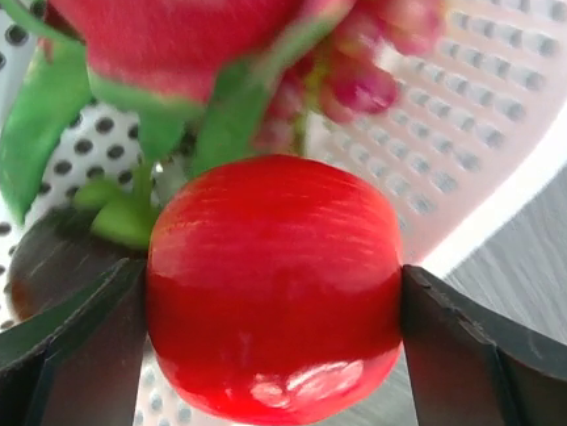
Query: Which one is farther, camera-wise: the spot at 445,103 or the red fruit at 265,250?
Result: The spot at 445,103.
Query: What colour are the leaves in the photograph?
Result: The leaves are green.
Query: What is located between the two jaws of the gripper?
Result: A rounded, shiny red object
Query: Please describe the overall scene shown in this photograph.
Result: A gripper with dark jaws holds a rounded, glossy object in the foreground. Behind it is a perforated basket containing what appear to be artificial fruits and green leaves. A plain grey surface is visible beyond the basket.
